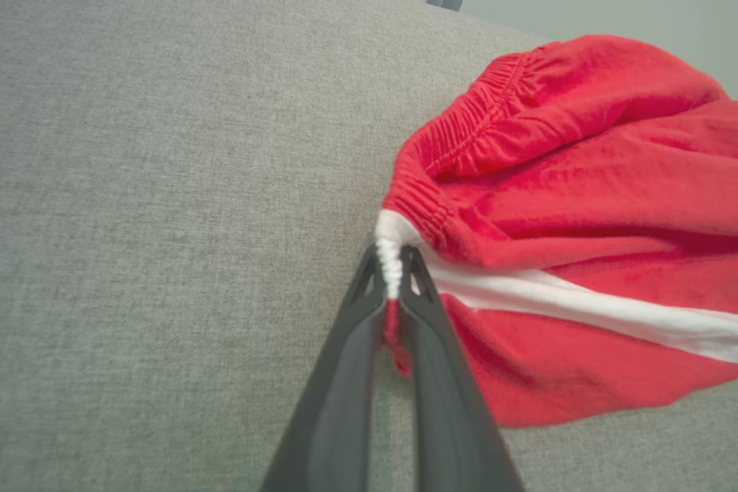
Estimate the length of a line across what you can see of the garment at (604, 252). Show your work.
Actual span ≈ 17.3 cm
Endpoints: (564, 43), (634, 407)
Apparent span = √((634 − 564)² + (407 − 43)²) = 371 px
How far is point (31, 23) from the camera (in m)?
0.161
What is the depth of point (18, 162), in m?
0.121
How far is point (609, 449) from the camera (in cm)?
12.9
